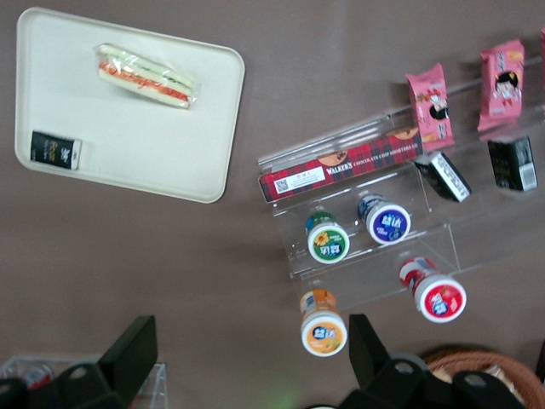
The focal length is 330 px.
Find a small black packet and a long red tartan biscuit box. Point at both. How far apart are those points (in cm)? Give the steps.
Small black packet: at (49, 149), depth ~ 56.4 cm
Long red tartan biscuit box: at (390, 149), depth ~ 46.5 cm
Difference across the image ~ 55.5 cm
Depth difference = 56.4 - 46.5 = 9.9 cm
Distance = sqrt(difference across the image**2 + depth difference**2) = sqrt(55.5**2 + 9.9**2) = 56.4 cm
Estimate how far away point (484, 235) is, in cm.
59.8
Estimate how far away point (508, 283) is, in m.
0.62
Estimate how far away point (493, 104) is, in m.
0.49
